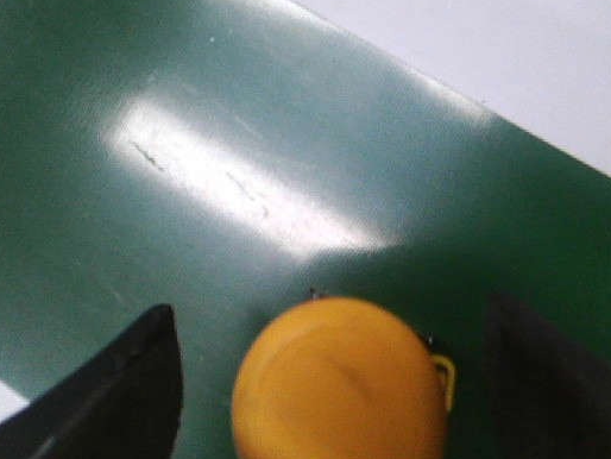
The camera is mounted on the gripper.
Prompt: What's the distance between the gripper's fingertips and the yellow button at x=338, y=397 in centimetres?
Response: 1.3 cm.

